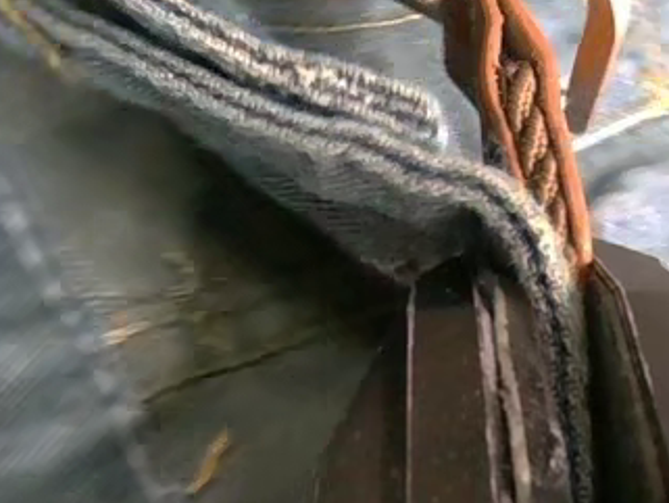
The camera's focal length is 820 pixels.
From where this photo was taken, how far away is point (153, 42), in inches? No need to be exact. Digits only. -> 3
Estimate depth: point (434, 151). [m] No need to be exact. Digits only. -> 0.08
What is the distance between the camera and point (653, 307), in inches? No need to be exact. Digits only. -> 3
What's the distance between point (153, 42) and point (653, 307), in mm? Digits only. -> 55
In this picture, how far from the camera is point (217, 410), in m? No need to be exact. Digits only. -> 0.10
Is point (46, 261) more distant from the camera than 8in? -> No
